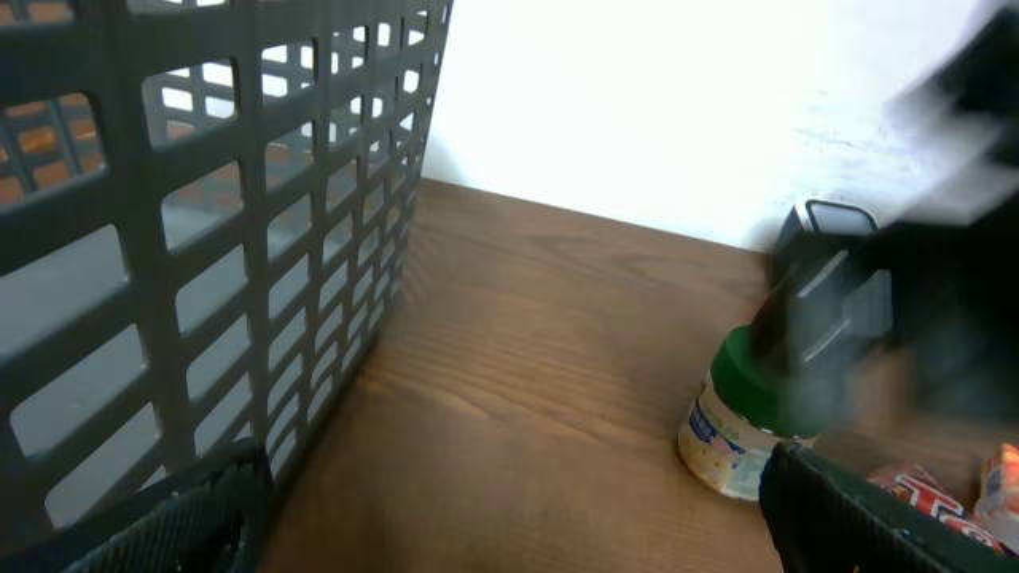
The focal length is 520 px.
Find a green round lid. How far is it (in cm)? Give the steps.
Position in the image: (752, 389)
Opposite edges: (736, 413), (781, 377)
Apparent span = sqrt((781 - 736)^2 + (413 - 377)^2) = 58 px
Actual span: about 2.9 cm
Distance from the camera = focal length * actual span / apparent span = 520 * 2.9 / 58 = 26.0 cm
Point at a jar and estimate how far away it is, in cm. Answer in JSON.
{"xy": [737, 422], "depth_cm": 27.4}
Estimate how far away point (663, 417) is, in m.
0.350
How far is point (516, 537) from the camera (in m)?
0.260
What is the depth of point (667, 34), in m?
0.515
